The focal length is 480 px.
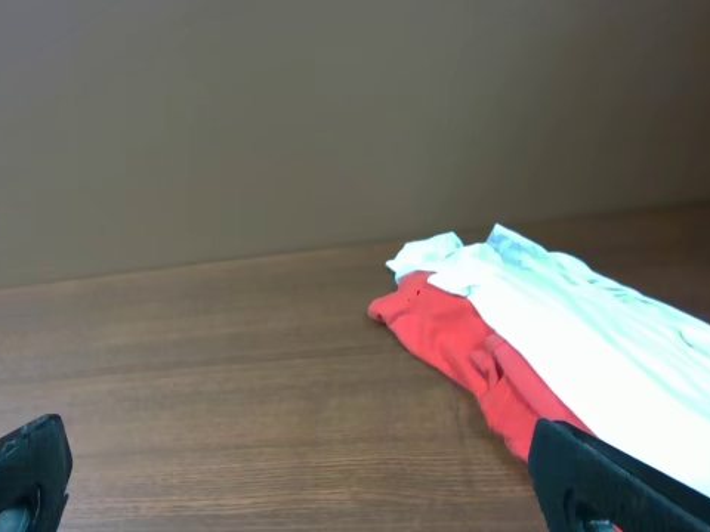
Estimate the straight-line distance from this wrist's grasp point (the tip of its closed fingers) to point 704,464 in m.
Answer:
0.267

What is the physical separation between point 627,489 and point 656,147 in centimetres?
61.8

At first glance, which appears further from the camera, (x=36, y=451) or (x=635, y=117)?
(x=635, y=117)

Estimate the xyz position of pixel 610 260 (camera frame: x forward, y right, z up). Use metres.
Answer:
(0.520, 0.262, 0.005)

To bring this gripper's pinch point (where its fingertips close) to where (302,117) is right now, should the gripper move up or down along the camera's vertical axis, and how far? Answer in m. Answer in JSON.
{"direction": "up", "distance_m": 0.205}

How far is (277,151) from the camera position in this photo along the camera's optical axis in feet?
1.849

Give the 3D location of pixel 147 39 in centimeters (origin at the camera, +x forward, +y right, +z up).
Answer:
(50.0, -22.6, 24.7)

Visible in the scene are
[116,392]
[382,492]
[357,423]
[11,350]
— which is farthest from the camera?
[11,350]

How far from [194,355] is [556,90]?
1.567 ft

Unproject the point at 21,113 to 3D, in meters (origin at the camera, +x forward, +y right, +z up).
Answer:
(0.528, -0.394, 0.181)

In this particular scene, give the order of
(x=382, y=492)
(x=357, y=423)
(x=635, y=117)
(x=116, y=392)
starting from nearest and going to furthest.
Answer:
(x=382, y=492) → (x=357, y=423) → (x=116, y=392) → (x=635, y=117)

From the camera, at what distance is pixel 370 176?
1.915 feet

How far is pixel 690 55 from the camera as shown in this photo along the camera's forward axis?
53.8 centimetres

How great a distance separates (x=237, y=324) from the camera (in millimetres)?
486

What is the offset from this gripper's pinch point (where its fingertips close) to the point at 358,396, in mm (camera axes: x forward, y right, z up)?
(282, 11, -67)

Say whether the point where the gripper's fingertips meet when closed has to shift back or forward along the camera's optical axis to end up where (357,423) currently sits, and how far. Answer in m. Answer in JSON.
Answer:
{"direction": "forward", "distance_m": 0.256}

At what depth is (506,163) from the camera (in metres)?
0.584

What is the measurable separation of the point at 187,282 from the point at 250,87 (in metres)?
0.246

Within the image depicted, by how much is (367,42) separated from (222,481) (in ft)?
1.460

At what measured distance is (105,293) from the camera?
1.912ft

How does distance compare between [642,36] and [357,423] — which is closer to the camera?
[357,423]

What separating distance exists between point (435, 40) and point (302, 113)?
0.162 m

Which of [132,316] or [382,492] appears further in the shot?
[132,316]

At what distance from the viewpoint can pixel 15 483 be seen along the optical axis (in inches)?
2.83

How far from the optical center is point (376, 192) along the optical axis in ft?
1.945

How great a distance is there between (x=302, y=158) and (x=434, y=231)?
0.622 feet

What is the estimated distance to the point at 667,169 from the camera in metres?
0.595
